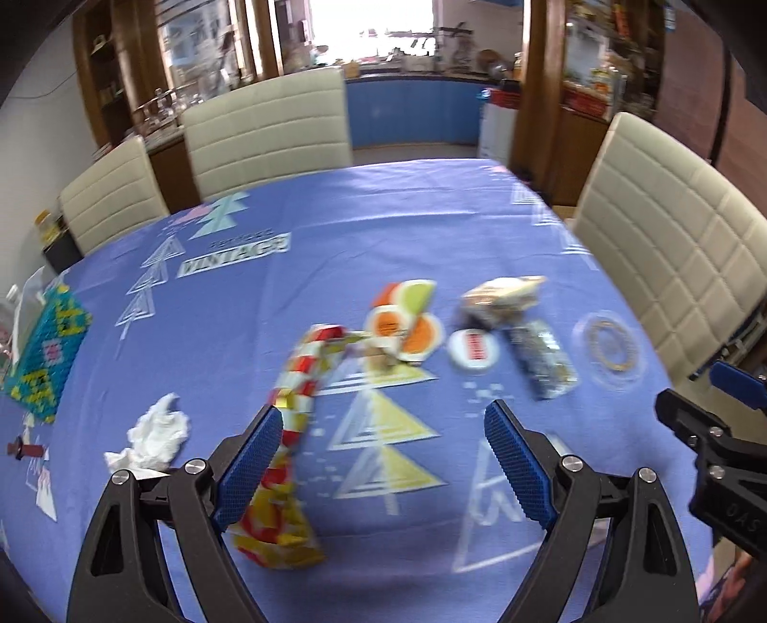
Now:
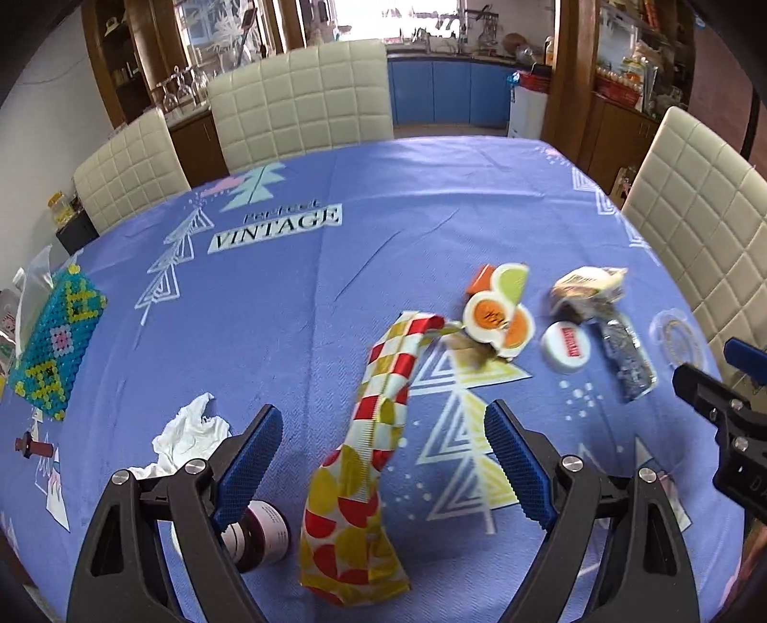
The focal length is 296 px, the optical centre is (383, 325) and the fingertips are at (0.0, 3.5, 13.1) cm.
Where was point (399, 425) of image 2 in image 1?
[301, 413]
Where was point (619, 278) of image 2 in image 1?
[529, 285]
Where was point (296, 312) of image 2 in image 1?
[243, 328]
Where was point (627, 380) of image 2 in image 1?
[539, 380]
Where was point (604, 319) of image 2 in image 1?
[513, 324]
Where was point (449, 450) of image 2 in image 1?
[355, 440]
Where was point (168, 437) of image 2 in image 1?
[140, 429]
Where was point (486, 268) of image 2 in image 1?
[391, 285]
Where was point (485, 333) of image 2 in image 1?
[381, 340]
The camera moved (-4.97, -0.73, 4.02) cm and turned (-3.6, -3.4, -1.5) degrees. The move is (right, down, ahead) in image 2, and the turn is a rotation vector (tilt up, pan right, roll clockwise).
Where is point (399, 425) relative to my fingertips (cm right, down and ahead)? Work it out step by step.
Match in image 1: (301, 413)
Lens distortion: too large to triangulate
Depth ≈ 14.2 cm
Right of the camera ≈ 0.8 cm
Down from the camera ≈ 5.0 cm
Offset = (right, down, depth) - fingertips = (0.8, 5.0, 14.2) - (0.0, 3.5, 13.1) = (0.8, 1.5, 1.1) cm
Between the fingers? maybe
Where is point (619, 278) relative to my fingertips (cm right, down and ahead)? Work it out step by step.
Match in image 1: (529, 285)
Lens distortion: too large to triangulate
Depth ≈ 18.2 cm
Right of the camera ≈ 19.3 cm
Down from the camera ≈ -3.9 cm
Offset = (right, down, depth) - fingertips = (19.3, -3.9, 18.2) - (0.0, 3.5, 13.1) = (19.3, -7.4, 5.1) cm
Between the fingers? no
